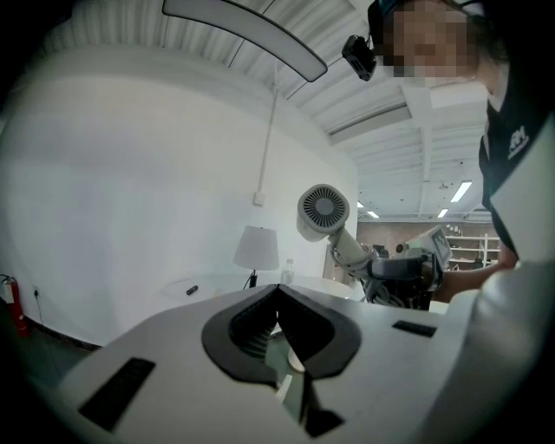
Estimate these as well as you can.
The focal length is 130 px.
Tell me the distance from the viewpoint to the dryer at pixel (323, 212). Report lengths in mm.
around 178 millimeters
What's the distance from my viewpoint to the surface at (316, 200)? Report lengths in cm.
around 18.5 centimeters
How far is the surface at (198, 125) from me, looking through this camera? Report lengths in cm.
around 72.4 centimeters
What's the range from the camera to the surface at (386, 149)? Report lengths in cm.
around 166.5 centimeters
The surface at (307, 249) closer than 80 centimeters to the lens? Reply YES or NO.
NO
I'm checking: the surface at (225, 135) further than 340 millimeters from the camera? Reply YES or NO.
YES
